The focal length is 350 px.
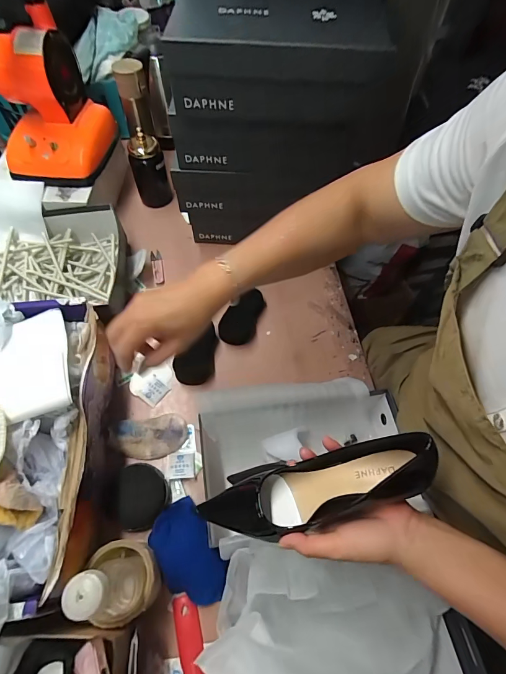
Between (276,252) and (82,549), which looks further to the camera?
(82,549)

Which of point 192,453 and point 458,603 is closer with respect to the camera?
point 458,603

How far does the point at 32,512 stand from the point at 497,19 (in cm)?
137.7

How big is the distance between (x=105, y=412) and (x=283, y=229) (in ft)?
1.368

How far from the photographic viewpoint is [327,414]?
1.783 feet

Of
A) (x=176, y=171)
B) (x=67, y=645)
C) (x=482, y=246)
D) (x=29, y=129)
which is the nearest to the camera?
(x=482, y=246)

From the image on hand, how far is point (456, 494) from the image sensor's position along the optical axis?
0.322 m

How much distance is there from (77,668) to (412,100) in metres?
1.284

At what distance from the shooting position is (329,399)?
0.528 metres

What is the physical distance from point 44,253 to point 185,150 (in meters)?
0.350

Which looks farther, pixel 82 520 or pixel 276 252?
pixel 82 520

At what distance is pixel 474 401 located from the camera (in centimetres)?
25.9

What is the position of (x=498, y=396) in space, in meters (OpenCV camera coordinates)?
(0.186, 0.045, 0.264)

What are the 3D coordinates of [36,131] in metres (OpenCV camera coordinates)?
(-0.422, -0.400, 0.710)

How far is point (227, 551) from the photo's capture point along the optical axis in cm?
42.8

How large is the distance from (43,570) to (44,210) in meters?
0.643

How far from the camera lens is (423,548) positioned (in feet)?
0.995

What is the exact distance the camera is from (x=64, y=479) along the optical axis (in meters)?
0.426

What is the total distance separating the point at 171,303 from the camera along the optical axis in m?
0.361

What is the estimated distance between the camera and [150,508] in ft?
1.905

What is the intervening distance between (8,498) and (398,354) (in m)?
0.585

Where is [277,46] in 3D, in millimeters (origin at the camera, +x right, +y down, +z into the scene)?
(32, -375, 474)

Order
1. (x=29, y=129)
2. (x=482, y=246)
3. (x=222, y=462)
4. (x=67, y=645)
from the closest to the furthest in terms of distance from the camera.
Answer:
(x=482, y=246), (x=67, y=645), (x=222, y=462), (x=29, y=129)
